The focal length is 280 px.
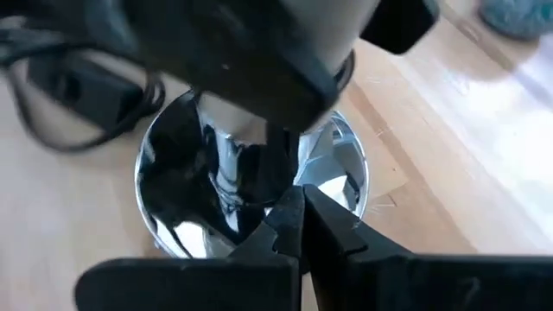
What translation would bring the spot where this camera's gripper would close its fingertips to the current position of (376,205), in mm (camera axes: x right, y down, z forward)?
(36, 4, 22)

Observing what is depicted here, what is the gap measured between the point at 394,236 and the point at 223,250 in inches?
2.94

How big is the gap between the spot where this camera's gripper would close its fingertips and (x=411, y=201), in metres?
0.059

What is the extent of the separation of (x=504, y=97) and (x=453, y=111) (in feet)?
0.130

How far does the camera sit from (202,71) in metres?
0.054

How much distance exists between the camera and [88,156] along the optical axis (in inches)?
5.22

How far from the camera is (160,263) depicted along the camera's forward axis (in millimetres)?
36

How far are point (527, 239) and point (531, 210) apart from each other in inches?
0.66

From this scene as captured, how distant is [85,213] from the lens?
0.392ft

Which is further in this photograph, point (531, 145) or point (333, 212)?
point (531, 145)

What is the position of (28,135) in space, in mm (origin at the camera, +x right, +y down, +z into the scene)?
(-120, -11, 135)

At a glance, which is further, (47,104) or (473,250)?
(47,104)

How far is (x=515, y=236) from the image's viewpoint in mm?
128

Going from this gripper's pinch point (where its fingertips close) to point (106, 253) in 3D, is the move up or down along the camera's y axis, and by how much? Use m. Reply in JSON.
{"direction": "down", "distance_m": 0.020}

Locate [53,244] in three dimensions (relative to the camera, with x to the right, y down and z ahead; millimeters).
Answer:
(-90, 35, 113)

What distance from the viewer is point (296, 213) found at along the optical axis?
0.266 ft

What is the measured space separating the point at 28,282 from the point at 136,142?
0.069m

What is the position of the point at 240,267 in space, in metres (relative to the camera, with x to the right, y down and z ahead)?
(-0.004, 0.014, 0.035)

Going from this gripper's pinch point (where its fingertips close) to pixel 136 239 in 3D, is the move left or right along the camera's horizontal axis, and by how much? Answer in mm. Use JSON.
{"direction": "left", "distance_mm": 68}

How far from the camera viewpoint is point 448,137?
15.3 cm

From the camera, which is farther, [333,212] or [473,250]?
[473,250]

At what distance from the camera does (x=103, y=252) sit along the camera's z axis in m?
0.113

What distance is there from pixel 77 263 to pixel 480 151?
0.198 meters

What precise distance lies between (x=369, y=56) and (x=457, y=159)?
0.267ft

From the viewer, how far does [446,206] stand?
0.435 feet

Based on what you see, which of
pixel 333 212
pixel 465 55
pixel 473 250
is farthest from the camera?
pixel 465 55

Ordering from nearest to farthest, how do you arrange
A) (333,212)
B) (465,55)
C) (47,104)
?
(333,212), (47,104), (465,55)
